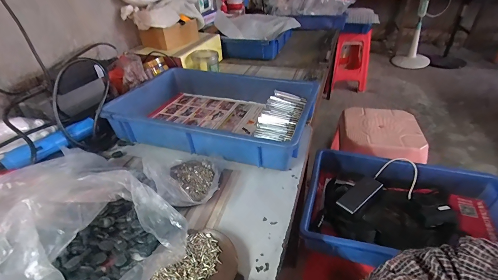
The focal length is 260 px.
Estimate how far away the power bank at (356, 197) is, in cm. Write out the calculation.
Opposite edges: (343, 209), (375, 179)
True span ≈ 10.1 cm
Span in pixels = sqrt((375 - 343)^2 + (209 - 179)^2) = 44 px
Depth = focal length * true span / span in pixels = 260 * 10.1 / 44 = 59.7 cm
